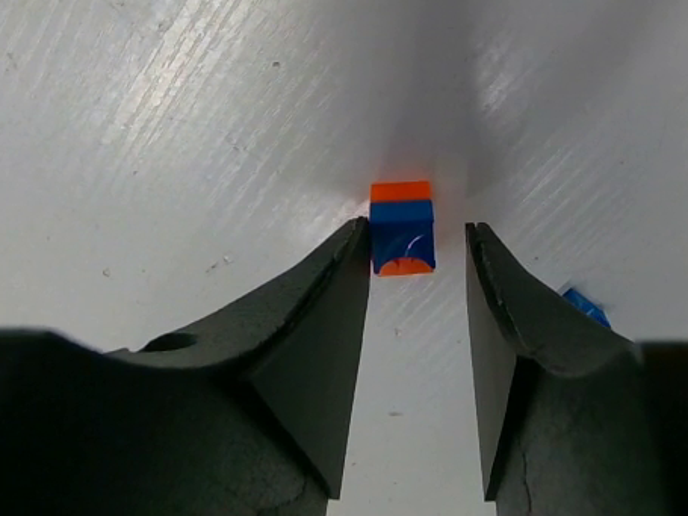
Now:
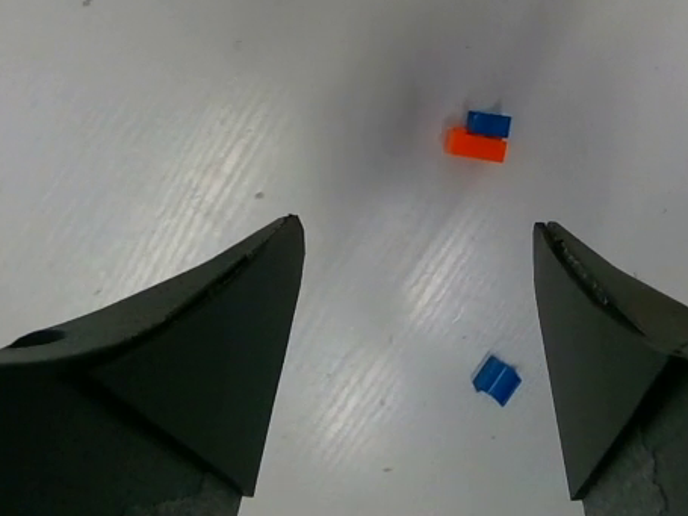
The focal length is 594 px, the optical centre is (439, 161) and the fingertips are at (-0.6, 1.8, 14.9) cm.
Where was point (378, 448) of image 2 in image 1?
[389, 386]
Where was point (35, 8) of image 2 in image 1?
out of view
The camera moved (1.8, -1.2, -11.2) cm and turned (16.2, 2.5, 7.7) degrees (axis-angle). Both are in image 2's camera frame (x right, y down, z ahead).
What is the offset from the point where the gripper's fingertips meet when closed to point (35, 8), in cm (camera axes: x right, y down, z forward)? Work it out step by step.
Match in image 1: out of view, so can't triangulate
Depth ≈ 22.9 cm
Right of the camera ≈ -15.8 cm
Down from the camera ≈ -6.0 cm
From the fingertips = (right, down, depth) − fingertips = (-15.8, -6.0, 22.9) − (-0.6, 1.8, 14.9) = (-15.2, -7.8, 8.0) cm
Is that point where the fingertips would close? no
